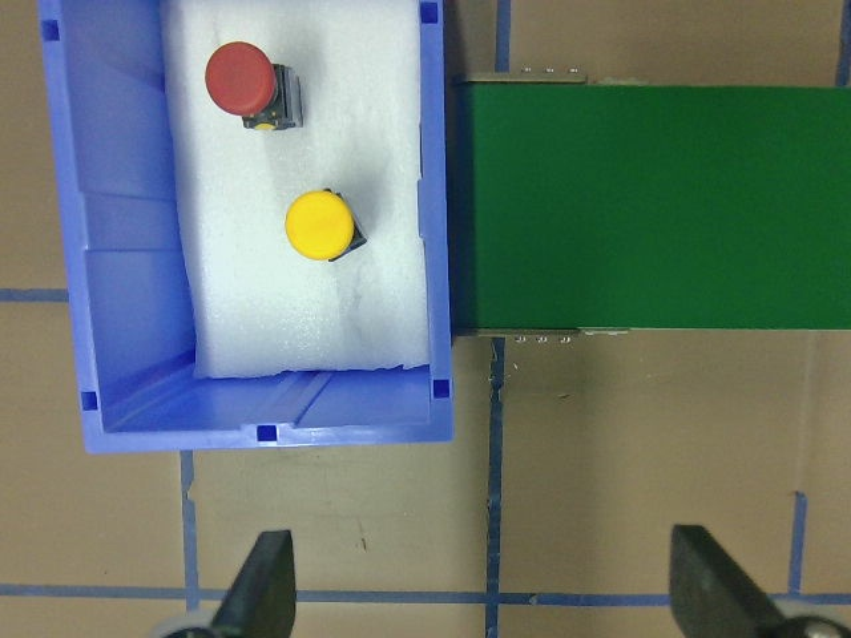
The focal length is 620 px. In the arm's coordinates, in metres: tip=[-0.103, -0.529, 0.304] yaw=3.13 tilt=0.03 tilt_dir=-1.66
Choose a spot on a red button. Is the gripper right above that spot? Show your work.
Red button: at (241, 72)
Spot straight below the gripper: (454, 400)
Error right in the image ≈ -0.112 m
Error up in the image ≈ 0.180 m
Image right, in the arm's axes = (cos(yaw), sin(yaw)) = (cos(3.13), sin(3.13)) = (-1.000, 0.012)
Image up, in the arm's axes = (-sin(yaw), cos(yaw)) = (-0.012, -1.000)
Move = error right * image right + error up * image up = -0.112 * (-1.000, 0.012) + 0.180 * (-0.012, -1.000) = (0.110, -0.181) m
Target = tip + move = (-0.103, -0.529) + (0.110, -0.181) = (0.007, -0.710) m
Distance to move = sqrt(0.110^2 + (-0.181)^2) = 0.212 m
Lined up (within 0.02 m)? 0.212 >= 0.02, so no
